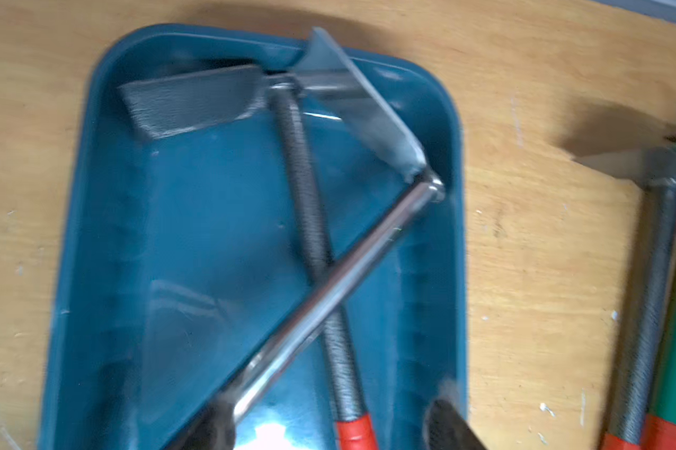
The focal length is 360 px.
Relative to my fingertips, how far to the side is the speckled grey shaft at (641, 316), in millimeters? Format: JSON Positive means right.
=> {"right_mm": 294}
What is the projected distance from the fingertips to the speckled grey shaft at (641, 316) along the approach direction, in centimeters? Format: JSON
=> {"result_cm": 18.9}
